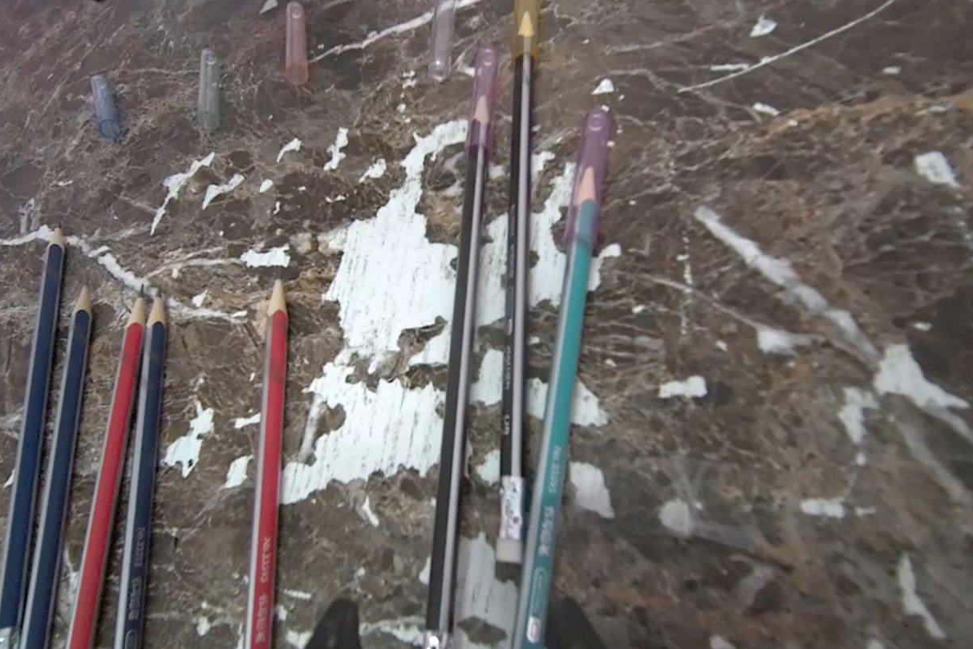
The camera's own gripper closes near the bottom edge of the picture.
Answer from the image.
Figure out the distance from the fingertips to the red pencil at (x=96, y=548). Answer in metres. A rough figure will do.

0.14 metres

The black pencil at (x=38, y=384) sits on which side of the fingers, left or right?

left

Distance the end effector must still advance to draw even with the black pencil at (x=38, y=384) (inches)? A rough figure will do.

5 inches

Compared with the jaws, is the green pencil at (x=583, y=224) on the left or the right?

right

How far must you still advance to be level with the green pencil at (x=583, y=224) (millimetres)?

93 millimetres

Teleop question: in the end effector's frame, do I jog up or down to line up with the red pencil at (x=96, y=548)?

down

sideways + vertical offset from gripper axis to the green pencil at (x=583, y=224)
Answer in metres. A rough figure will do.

right by 0.04 metres; up by 0.04 metres

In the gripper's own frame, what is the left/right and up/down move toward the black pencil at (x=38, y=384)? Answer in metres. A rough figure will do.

left by 0.16 metres; down by 0.03 metres

